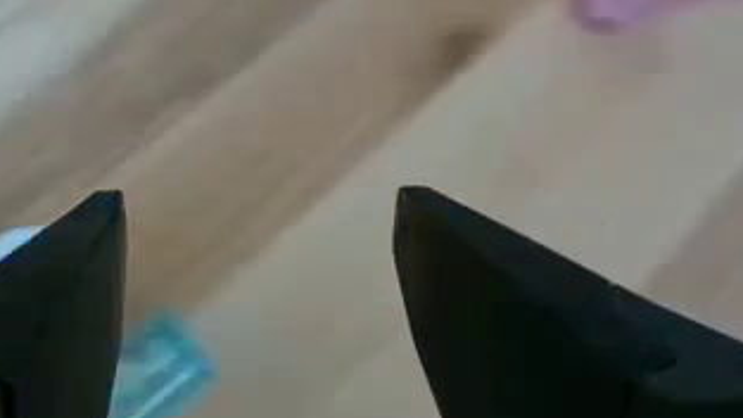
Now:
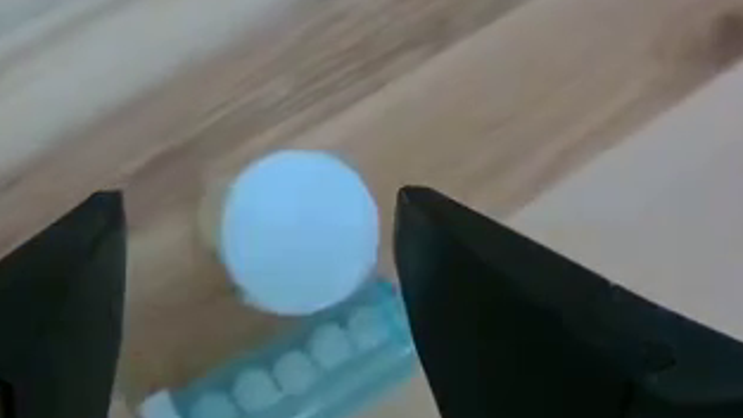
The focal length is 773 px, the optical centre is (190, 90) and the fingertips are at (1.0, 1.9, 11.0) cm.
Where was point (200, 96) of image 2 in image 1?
out of view
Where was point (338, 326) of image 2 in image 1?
[133, 358]
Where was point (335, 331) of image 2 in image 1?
[131, 362]
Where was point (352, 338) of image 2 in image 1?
[144, 367]
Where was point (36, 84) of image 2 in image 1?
out of view
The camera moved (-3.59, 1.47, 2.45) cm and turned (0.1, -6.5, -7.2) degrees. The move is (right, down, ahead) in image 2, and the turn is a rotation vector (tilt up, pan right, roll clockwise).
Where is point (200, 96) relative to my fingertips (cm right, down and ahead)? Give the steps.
Match in image 1: out of view, so can't triangulate
Depth by eye ≈ 18.8 cm
Right of the camera = (x − centre x) × depth ÷ focal length = (200 − 190) × 18.8 ÷ 773 = 0.2 cm
Down from the camera = (y − centre y) × depth ÷ focal length = (96 − 90) × 18.8 ÷ 773 = 0.1 cm
From the fingertips = (right, down, depth) − fingertips = (0.2, 0.1, 18.8) − (1.0, 1.9, 11.0) = (-0.8, -1.8, 7.8) cm
If I closed now, would that point be between the fingertips? no
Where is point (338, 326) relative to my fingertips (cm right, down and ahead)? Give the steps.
Match in image 1: (133, 358)
Lens distortion: small
With the camera's turn undone = (133, 358) rotated by (-0.1, 6.5, 7.2) degrees = (187, 355)
Shift in x = 187 − 338 = -151 px
Pixels from centre = 187 − 190 = -3 px
Depth = (focal length × move right − pixels from centre × move ahead) ÷ shift = (773 × (-3.59) − (-3) × 2.45) ÷ (-151) = (-2775.07 − (-7.35)) ÷ (-151) = -2767.72 ÷ (-151) = 18.3 cm
Right of the camera = (x − centre x) × depth ÷ focal length = (338 − 190) × 18.3 ÷ 773 = 3.5 cm
Down from the camera = (y − centre y) × depth ÷ focal length = (326 − 90) × 18.3 ÷ 773 = 5.6 cm
From the fingertips = (right, down, depth) − fingertips = (3.5, 5.6, 18.3) − (1.0, 1.9, 11.0) = (2.5, 3.7, 7.3) cm
If I closed now, would that point be between the fingertips? no
